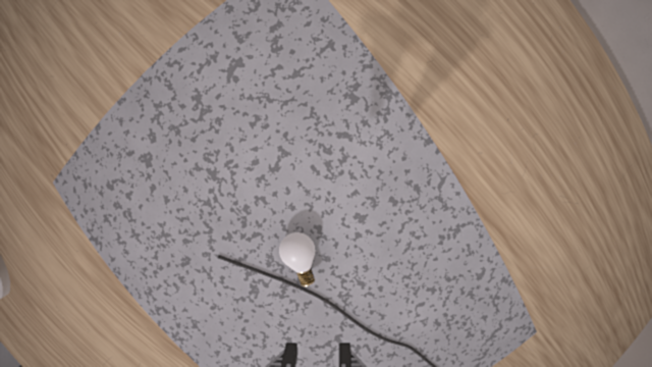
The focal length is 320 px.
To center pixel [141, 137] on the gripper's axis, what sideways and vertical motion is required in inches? Left: 6.7 inches; up: 4.5 inches
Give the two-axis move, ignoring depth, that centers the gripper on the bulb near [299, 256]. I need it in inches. Left: 0.8 inches; up: 0.6 inches
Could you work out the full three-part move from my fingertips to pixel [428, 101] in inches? Right: 3.5 inches; up: 5.6 inches; forward: 5.2 inches
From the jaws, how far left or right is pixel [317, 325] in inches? Left: 0.3 inches
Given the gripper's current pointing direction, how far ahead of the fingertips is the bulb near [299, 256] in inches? 4.1 inches
